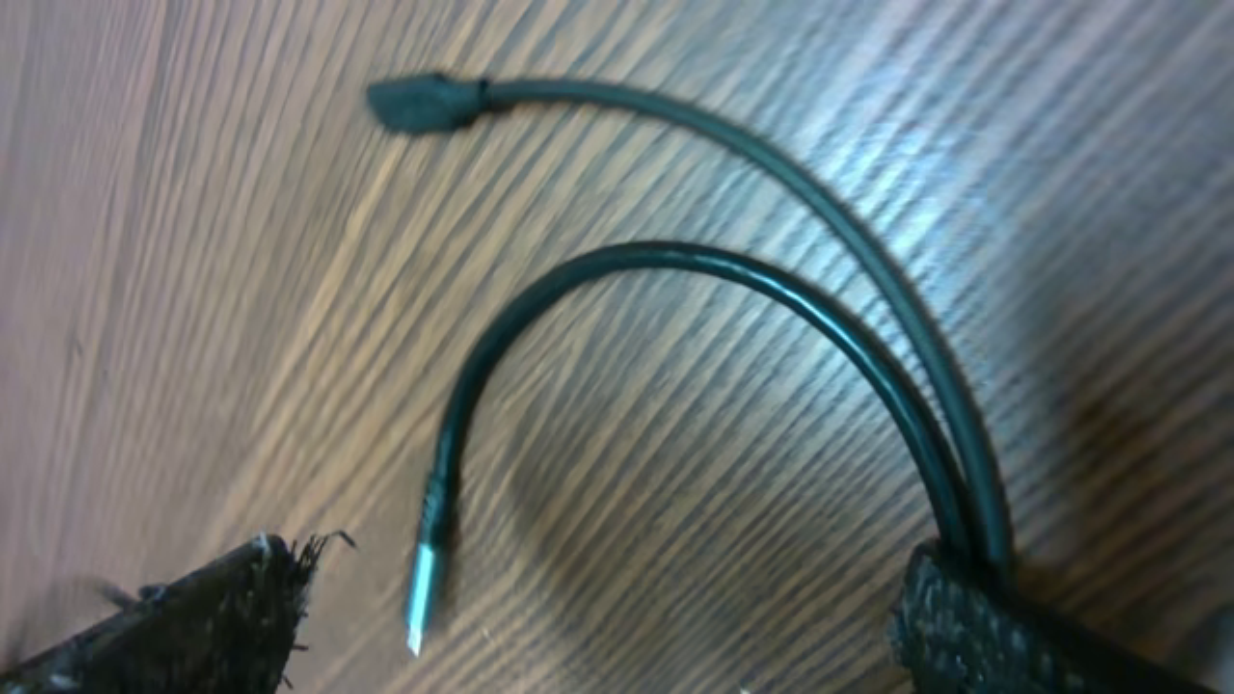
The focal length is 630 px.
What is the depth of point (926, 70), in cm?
9.2
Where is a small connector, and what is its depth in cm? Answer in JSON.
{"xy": [421, 105], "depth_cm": 14.2}
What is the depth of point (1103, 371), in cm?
8.4
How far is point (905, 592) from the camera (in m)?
0.09
